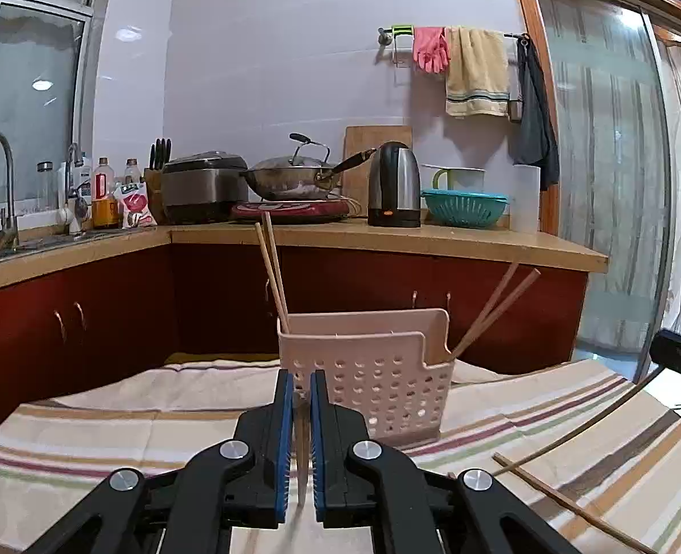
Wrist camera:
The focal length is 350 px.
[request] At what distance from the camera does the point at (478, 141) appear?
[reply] About 115.5 centimeters.
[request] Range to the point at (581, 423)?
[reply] It's 37.4 centimeters away.
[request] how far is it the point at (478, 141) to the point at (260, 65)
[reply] 95.2 centimeters or so.
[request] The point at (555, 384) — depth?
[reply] 48.1 centimeters, roughly.
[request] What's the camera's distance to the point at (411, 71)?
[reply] It's roughly 116.3 centimeters from the lens.
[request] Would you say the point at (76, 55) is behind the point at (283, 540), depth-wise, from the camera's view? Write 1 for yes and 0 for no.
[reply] 1
